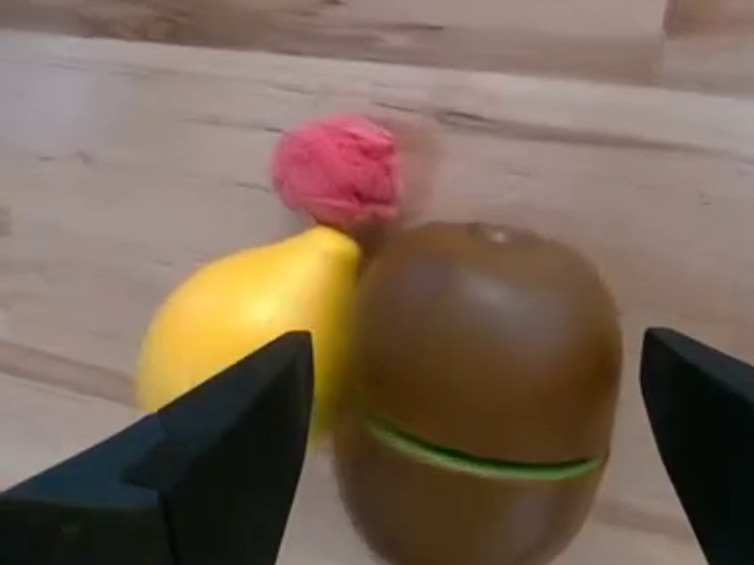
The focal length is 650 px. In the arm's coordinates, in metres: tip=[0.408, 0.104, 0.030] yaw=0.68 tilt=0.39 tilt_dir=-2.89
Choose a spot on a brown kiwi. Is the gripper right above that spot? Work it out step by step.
Brown kiwi: pixel (476, 402)
Going straight down, the gripper lands at: (484, 358)
Gap right in the picture ≈ 0.001 m
Gap up in the picture ≈ -0.003 m
Picture right, in the arm's axes = (cos(yaw), sin(yaw)) = (cos(0.68), sin(0.68)) = (0.778, 0.629)
Picture up, in the arm's axes = (-sin(yaw), cos(yaw)) = (-0.629, 0.778)
Move = gap right · picture right + gap up · picture up = 0.001 · (0.778, 0.629) + (-0.003) · (-0.629, 0.778) = (0.003, -0.002) m
New position = tip + move = (0.408, 0.104) + (0.003, -0.002) = (0.411, 0.102) m
Distance to move = √(0.003² + (-0.002)²) = 0.004 m
Lined up (within 0.02 m)? 0.004 < 0.02, so yes
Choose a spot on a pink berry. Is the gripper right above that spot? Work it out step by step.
Pink berry: pixel (337, 168)
Going straight down, the gripper lands at: (484, 358)
Gap right in the picture ≈ -0.034 m
Gap up in the picture ≈ 0.030 m
Picture right, in the arm's axes = (cos(yaw), sin(yaw)) = (cos(0.68), sin(0.68)) = (0.778, 0.629)
Picture up, in the arm's axes = (-sin(yaw), cos(yaw)) = (-0.629, 0.778)
Move = gap right · picture right + gap up · picture up = -0.034 · (0.778, 0.629) + 0.030 · (-0.629, 0.778) = (-0.045, 0.002) m
New position = tip + move = (0.408, 0.104) + (-0.045, 0.002) = (0.363, 0.106) m
Distance to move = √((-0.045)² + 0.002²) = 0.045 m
Lined up (within 0.02 m)? 0.045 ≥ 0.02, so no
